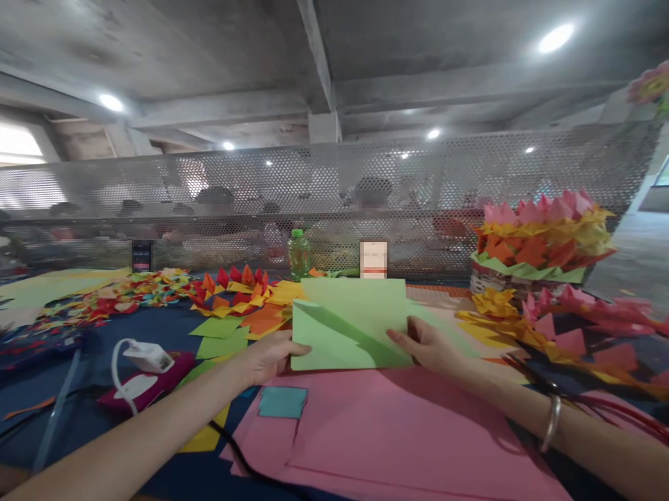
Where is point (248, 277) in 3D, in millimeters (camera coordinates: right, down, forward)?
(-254, 105, 623)

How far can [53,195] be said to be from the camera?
3.44 m

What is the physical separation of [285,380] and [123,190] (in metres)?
6.35

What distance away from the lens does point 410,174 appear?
7083 millimetres

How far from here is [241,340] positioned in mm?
392

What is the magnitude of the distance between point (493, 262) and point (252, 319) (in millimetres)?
523

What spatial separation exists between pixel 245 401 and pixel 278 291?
1.096ft

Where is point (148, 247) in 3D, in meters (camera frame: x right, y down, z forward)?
(-0.652, -0.013, 0.725)

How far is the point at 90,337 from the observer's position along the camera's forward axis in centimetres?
40.7

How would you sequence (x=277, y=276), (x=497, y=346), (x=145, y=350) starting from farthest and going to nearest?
(x=277, y=276) → (x=497, y=346) → (x=145, y=350)

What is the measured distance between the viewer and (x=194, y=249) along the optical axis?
935 mm

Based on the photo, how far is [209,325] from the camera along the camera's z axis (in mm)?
440

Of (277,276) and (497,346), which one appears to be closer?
(497,346)

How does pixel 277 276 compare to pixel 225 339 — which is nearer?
pixel 225 339

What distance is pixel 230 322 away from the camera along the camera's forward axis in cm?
44.8

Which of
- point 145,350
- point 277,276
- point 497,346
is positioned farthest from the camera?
point 277,276

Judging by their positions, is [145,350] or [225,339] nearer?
[145,350]

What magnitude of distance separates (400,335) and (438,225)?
2.40 meters

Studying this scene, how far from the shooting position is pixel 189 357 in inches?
13.06

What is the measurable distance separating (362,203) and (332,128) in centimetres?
352.9

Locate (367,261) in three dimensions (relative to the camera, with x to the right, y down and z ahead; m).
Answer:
(0.092, 0.043, 0.641)

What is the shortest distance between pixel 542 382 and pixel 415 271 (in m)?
0.44

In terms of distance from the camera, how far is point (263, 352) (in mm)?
277
